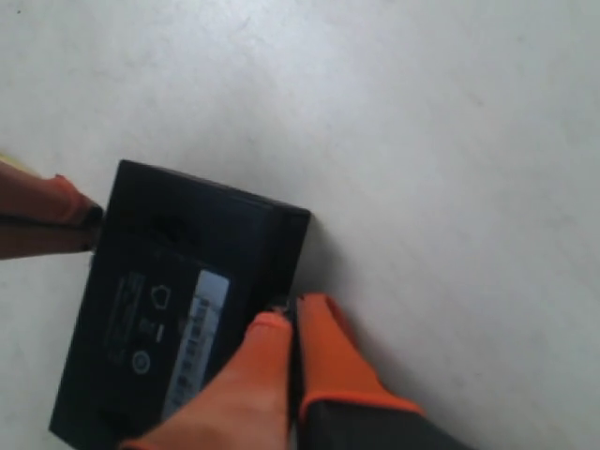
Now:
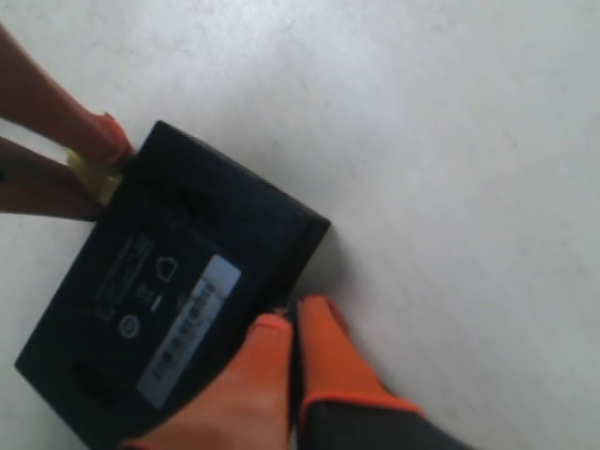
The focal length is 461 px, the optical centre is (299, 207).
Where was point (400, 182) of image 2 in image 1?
[372, 159]
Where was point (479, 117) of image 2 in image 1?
[440, 83]
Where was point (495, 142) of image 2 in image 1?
[459, 105]
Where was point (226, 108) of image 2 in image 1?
[198, 113]
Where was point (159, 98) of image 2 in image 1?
[135, 115]
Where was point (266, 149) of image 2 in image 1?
[241, 148]
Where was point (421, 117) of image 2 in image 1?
[384, 92]
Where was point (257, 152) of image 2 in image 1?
[233, 152]
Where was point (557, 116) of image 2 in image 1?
[517, 69]
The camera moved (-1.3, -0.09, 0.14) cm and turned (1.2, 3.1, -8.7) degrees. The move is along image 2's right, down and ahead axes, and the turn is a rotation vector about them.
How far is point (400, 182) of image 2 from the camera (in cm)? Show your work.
Match in image 1: (372, 159)
Lens distortion: small
Corrected for the turn = (372, 159) rotated by (-1.2, -3.1, 8.7) degrees = (352, 179)
Disparity in x = 352 - 400 = -48 px
Pixels from centre = 352 - 299 = 53 px
Depth = (focal length * move right - pixels from centre * move ahead) / disparity = (461 * (-1.3) - 53 * 0.14) / (-48) = (-599.3 - 7.42) / (-48) = -606.72 / (-48) = 12.6 cm
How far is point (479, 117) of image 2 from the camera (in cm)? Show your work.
Match in image 1: (440, 83)
Lens distortion: small
Corrected for the turn = (440, 83) rotated by (-1.2, -3.1, 8.7) degrees = (429, 115)
Disparity in x = 429 - 479 = -50 px
Pixels from centre = 429 - 299 = 130 px
Depth = (focal length * move right - pixels from centre * move ahead) / disparity = (461 * (-1.3) - 130 * 0.14) / (-50) = (-599.3 - 18.2) / (-50) = -617.5 / (-50) = 12.3 cm
